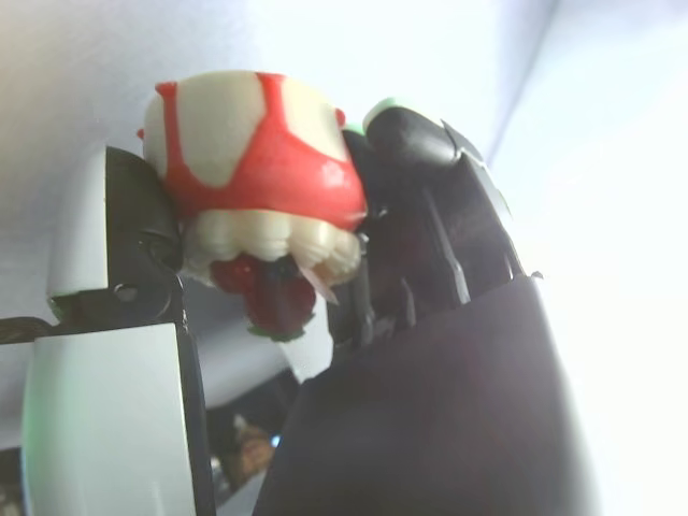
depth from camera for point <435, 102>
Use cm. roughly 22.9 cm
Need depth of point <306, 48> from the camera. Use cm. roughly 14.7 cm
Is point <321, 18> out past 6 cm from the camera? yes
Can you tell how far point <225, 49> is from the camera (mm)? roughly 129 mm
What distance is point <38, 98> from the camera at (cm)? roughly 10.9 cm
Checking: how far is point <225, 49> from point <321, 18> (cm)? roughly 4.0 cm
